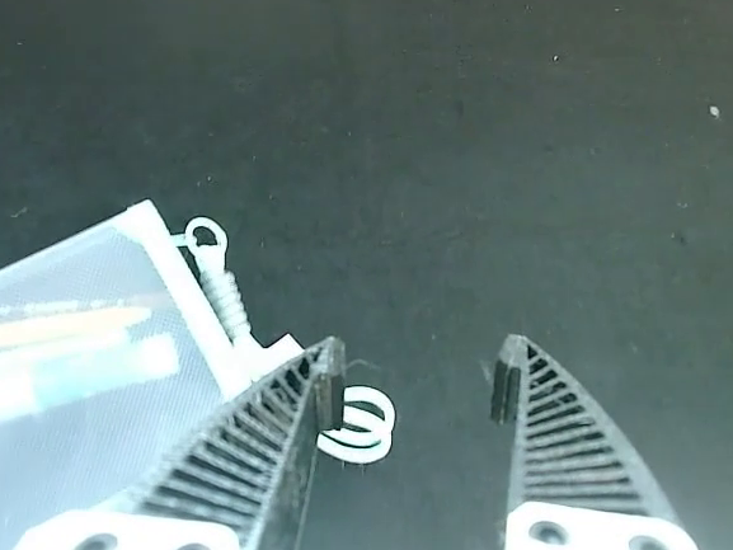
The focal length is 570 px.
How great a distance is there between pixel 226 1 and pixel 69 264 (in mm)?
196

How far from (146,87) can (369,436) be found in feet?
0.784

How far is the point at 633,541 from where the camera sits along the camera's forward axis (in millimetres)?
76

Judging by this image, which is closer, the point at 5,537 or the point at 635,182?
the point at 5,537

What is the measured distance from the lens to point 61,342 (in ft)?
0.935

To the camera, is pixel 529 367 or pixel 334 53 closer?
pixel 529 367

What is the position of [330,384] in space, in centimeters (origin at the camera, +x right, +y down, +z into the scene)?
(-0.8, 2.3, 12.3)

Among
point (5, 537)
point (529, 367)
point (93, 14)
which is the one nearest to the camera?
point (529, 367)

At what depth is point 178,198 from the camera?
0.323 metres

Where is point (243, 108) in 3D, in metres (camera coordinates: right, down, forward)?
(-0.074, -0.100, 0.347)

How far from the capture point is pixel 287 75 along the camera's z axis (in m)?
0.358

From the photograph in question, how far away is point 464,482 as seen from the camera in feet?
0.959

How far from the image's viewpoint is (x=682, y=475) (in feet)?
1.004

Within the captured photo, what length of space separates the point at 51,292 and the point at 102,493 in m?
0.101

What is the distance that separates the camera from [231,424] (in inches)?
3.98

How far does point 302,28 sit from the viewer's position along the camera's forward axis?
0.372 metres

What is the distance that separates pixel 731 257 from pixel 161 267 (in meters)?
0.340

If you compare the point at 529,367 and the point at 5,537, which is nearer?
the point at 529,367

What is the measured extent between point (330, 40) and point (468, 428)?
256mm

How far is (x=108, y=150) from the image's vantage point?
32.7 cm

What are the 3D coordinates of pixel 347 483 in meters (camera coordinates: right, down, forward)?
(-0.009, 0.103, 0.285)

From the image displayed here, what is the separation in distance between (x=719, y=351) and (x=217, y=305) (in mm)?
287

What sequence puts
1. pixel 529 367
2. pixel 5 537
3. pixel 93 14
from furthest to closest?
pixel 93 14 > pixel 5 537 > pixel 529 367
